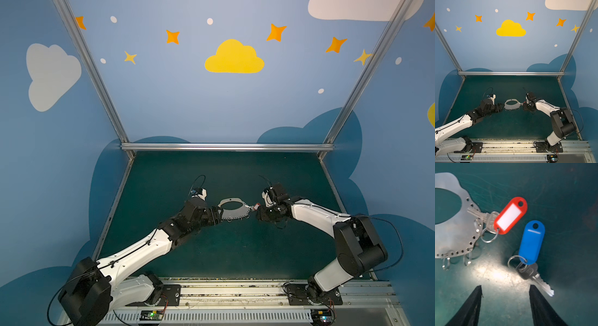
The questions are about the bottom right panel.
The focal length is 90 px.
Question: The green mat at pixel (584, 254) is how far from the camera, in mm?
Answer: It's roughly 108mm from the lens.

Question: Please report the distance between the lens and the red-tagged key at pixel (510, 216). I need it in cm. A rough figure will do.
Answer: The red-tagged key at pixel (510, 216) sits about 10cm away.

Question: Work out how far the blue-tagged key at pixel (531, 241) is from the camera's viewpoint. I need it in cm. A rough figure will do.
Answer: That's 11cm.

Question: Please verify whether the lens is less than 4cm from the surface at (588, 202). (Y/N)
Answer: N

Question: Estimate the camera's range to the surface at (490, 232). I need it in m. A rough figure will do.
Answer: Somewhere near 0.12m.

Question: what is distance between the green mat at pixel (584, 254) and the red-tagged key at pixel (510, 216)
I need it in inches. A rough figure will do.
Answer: Around 3in.

